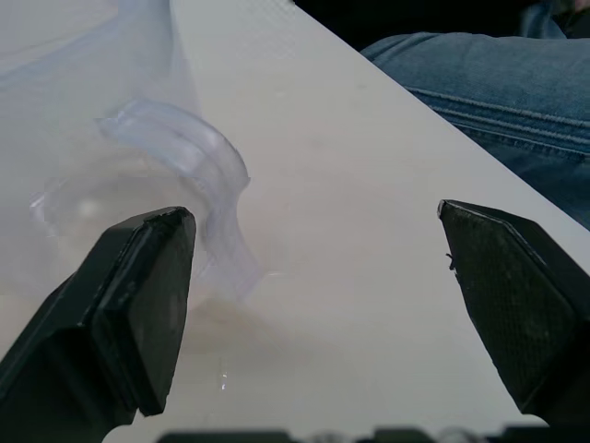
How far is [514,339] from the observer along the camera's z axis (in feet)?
0.226

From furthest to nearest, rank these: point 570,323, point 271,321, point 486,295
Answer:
point 271,321
point 486,295
point 570,323

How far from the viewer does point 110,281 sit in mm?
61

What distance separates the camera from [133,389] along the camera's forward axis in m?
0.064

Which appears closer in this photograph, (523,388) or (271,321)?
(523,388)

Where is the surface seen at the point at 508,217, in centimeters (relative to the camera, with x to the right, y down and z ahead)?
(4.6, 0.0, 7.7)

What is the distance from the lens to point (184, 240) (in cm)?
9.0

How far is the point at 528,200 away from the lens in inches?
6.73

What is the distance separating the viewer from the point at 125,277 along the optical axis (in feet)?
0.204

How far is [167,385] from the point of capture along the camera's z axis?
0.242ft

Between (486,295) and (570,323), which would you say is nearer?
(570,323)

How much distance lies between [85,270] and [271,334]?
66 millimetres

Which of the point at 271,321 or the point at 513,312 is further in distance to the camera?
the point at 271,321

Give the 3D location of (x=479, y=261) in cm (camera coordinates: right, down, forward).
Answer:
(4.1, 1.0, 8.1)

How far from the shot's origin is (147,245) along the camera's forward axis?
69 millimetres

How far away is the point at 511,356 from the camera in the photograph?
7.0cm

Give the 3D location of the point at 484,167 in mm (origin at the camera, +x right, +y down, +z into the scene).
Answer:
(95, -26, 181)

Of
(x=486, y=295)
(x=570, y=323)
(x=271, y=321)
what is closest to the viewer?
(x=570, y=323)

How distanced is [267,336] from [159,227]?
5.7cm

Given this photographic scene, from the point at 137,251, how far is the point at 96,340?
17mm
